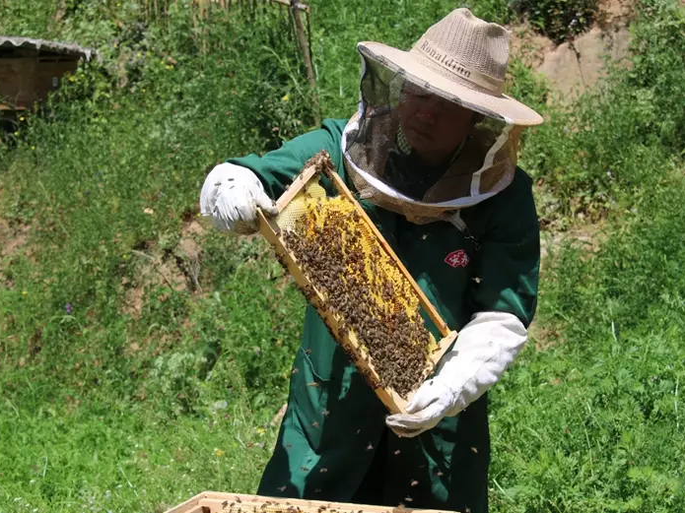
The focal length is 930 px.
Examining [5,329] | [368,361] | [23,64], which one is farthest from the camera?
[23,64]

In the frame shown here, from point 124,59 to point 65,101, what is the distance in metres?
0.80

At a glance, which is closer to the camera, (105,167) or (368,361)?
(368,361)

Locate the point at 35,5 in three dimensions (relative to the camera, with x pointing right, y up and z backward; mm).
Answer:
(-3378, 2770, -10231)

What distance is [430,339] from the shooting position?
2.81m

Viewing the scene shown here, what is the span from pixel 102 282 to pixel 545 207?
11.1 ft

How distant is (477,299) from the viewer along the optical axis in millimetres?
2884

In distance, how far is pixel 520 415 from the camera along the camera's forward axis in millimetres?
4637

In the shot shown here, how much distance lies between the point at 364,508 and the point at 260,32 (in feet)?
19.6

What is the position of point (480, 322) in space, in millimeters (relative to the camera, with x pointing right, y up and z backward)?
(420, -201, -2843)

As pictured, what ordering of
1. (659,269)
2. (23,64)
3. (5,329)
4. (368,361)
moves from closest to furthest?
(368,361)
(659,269)
(5,329)
(23,64)

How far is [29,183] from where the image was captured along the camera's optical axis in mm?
8153

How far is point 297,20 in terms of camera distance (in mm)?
7371

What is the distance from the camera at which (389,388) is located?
8.52 feet

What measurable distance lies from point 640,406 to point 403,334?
6.88 feet

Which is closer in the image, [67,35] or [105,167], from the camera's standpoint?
[105,167]

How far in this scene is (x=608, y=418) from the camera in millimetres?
4219

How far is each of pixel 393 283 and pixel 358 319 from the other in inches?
7.5

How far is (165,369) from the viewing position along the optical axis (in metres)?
6.36

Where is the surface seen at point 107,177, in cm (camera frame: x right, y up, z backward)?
(-197, 66, -780)

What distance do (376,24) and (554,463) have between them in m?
4.97

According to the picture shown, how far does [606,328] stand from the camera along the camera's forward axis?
556 centimetres

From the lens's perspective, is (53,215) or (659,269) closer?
(659,269)
